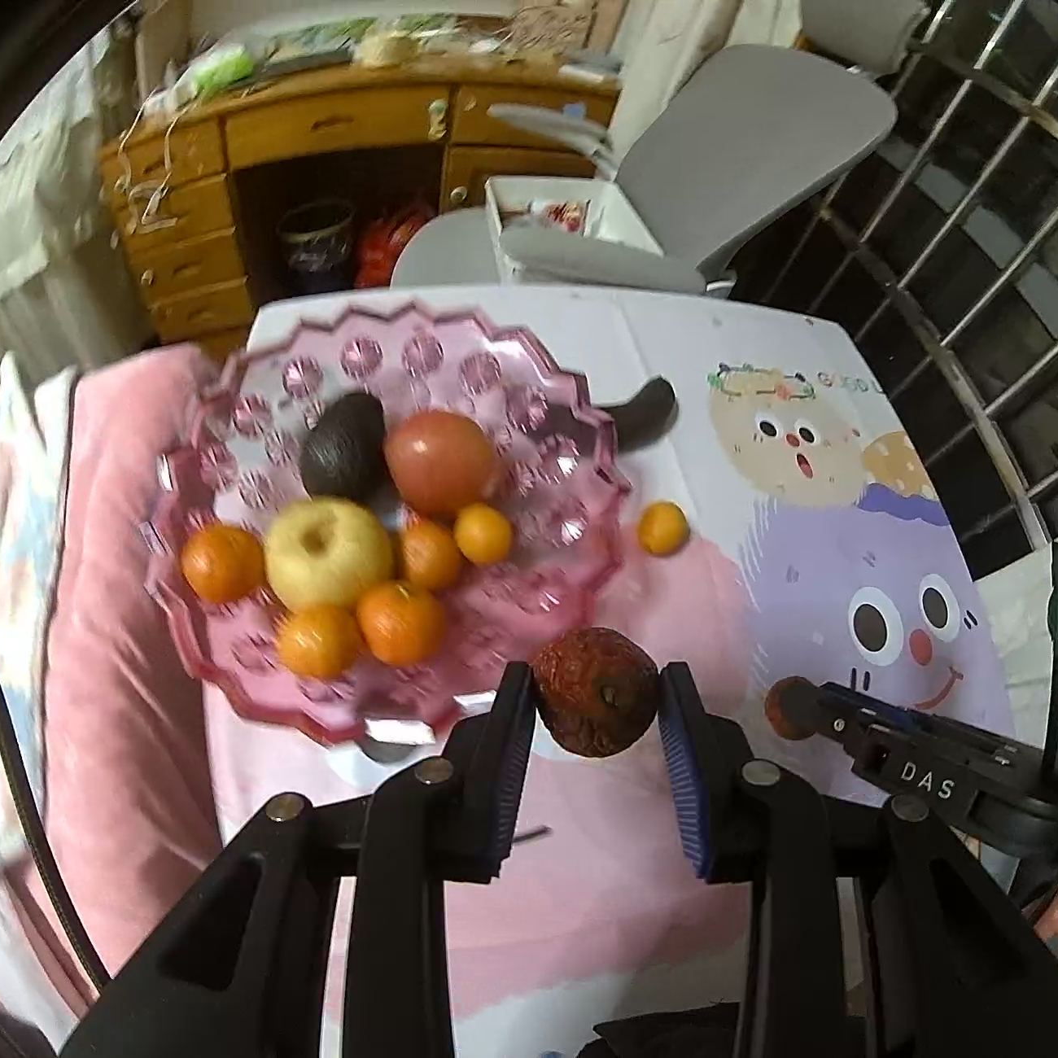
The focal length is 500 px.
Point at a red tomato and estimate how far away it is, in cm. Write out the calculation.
Pixel: (439, 462)
Endpoints: (395, 485), (488, 437)
Size in pixels = sqrt((488 - 395)^2 + (485 - 437)^2) = 105 px
Physical size ≈ 5.9 cm
Depth = focal length * physical size / size in pixels = 500 * 5.9 / 105 = 28.1 cm
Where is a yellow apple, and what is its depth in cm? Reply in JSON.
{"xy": [328, 552], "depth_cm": 22.7}
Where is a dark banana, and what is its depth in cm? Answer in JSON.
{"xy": [647, 412], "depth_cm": 36.4}
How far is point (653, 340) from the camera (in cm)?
43.7
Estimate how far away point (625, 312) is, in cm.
44.5
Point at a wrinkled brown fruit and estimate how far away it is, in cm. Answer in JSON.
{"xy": [596, 702], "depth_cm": 10.6}
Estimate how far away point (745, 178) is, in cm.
50.2
